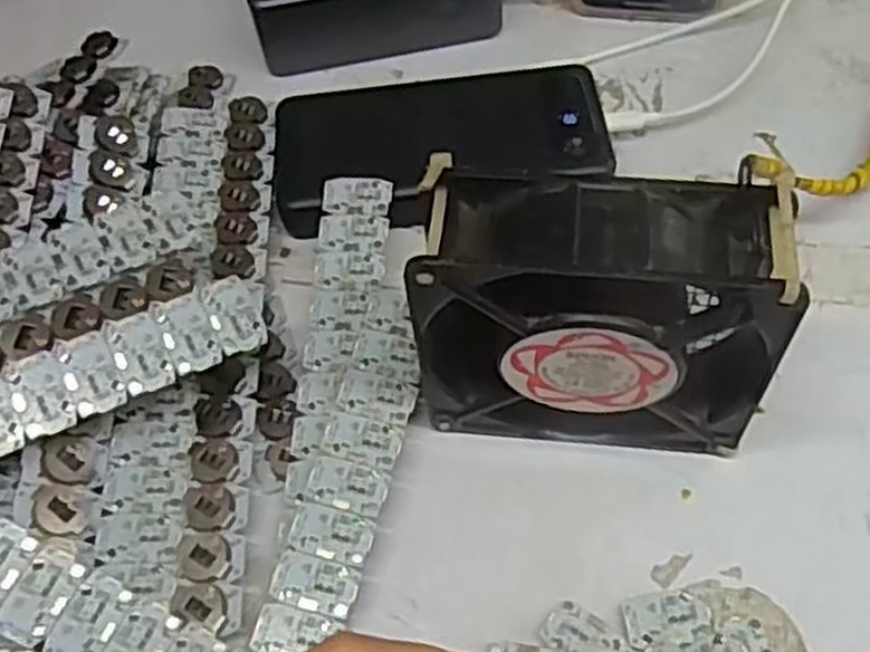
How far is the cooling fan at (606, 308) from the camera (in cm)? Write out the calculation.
Opposite edges: (407, 303), (810, 303)
Real span ≈ 14.4 cm
Apparent span = 810 − 407 = 403 px
Focal length ≈ 890 px
Depth = focal length × real span ÷ apparent span = 890 × 14.4 ÷ 403 = 31.8 cm
